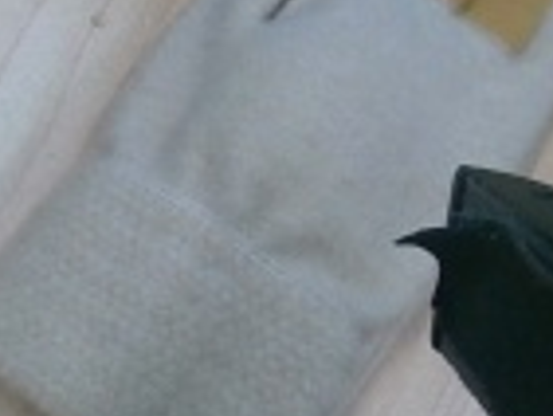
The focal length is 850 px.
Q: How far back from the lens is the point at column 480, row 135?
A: approximately 8.5 inches
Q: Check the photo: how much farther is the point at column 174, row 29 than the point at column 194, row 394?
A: approximately 1.8 inches
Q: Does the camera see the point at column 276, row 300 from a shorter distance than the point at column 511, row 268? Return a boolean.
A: false
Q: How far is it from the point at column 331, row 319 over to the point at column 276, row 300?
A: approximately 0.5 inches
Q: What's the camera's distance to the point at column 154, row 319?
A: approximately 6.7 inches
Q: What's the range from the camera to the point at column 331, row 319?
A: approximately 7.0 inches
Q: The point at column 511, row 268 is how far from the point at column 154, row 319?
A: approximately 3.6 inches
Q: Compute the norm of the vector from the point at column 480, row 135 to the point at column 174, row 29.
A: approximately 3.1 inches
